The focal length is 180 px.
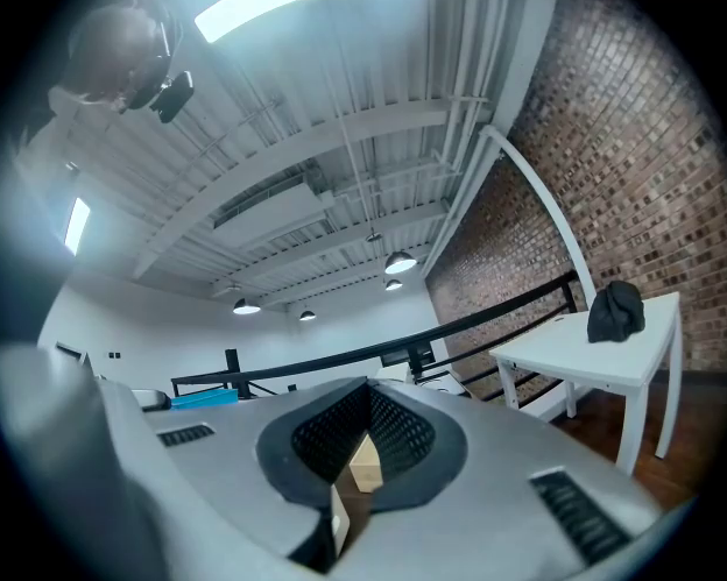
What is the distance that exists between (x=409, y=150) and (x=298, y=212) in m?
1.641

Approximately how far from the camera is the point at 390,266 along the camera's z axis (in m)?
2.665

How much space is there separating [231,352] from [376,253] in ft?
12.729

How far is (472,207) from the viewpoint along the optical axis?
2302 millimetres

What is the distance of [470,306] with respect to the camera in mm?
3360

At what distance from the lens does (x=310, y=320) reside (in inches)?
224.08

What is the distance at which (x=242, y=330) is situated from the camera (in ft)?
13.659

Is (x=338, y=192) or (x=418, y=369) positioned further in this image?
(x=338, y=192)

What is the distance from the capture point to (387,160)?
6.436 feet

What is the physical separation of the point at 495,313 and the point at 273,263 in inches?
146.57

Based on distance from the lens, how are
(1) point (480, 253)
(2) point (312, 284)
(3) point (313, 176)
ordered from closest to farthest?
(3) point (313, 176) → (1) point (480, 253) → (2) point (312, 284)

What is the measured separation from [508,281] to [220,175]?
3.930 meters

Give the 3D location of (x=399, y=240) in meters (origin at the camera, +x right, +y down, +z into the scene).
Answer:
(0.879, -1.245, 4.211)

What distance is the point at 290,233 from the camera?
9.741ft

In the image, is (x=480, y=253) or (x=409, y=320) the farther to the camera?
(x=409, y=320)

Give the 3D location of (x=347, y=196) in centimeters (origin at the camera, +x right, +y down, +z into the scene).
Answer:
(-20.7, -122.3, 211.3)

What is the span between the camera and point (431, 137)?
66.60 inches

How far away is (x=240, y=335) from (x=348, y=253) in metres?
3.566

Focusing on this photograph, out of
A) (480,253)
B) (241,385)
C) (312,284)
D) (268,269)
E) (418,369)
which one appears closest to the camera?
(418,369)

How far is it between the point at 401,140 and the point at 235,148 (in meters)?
1.860

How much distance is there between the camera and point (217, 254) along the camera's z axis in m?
2.726

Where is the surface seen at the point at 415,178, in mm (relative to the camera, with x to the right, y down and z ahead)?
(742, -1618, 2229)
